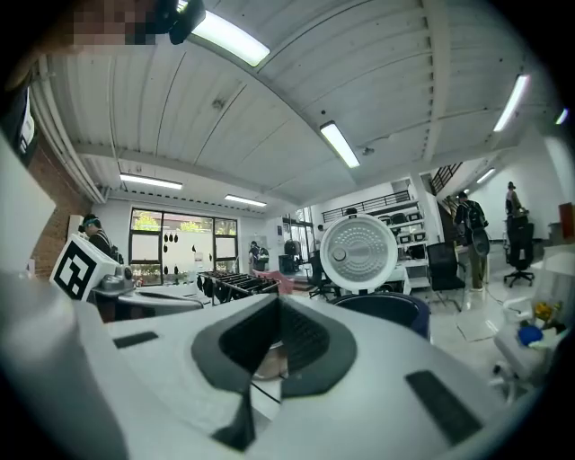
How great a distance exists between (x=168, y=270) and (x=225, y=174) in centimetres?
319.8

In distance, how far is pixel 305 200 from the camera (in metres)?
4.364

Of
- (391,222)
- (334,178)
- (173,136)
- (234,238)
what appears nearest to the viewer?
(173,136)

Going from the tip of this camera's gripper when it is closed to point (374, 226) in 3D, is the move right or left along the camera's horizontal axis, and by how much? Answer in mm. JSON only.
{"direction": "right", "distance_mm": 337}

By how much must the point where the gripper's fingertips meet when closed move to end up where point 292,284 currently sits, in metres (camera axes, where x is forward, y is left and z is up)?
(2.415, -0.260, -1.011)

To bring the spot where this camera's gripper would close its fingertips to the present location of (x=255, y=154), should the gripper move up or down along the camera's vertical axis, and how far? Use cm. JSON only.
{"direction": "up", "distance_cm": 137.8}

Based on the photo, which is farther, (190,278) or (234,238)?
(234,238)

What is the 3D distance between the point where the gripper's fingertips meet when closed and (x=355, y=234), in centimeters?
43.8

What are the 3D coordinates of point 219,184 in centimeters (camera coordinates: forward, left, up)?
(279.3, 132.4, 100.2)

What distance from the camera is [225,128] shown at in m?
1.549

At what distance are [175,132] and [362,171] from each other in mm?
3764

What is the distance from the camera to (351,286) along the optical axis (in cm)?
40.7

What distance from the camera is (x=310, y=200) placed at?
4.261 meters

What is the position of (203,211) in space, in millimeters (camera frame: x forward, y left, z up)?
(4077, 2471, 591)

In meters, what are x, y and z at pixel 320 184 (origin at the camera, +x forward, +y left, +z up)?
(3.454, -1.096, 1.210)

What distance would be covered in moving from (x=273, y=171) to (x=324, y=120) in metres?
1.441

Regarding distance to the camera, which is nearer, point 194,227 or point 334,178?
point 334,178

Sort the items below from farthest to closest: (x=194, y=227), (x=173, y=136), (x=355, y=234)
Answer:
(x=194, y=227)
(x=173, y=136)
(x=355, y=234)

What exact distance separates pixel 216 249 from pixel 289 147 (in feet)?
12.567

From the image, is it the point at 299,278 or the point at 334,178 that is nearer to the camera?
the point at 334,178

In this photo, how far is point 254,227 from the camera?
522.4 cm

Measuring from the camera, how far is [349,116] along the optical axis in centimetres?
144.8

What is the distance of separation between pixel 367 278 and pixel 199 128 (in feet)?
7.743

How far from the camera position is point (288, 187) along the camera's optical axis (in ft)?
11.582

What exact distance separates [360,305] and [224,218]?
4922 millimetres

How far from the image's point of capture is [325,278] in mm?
2764

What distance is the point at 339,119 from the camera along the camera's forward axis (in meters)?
1.524
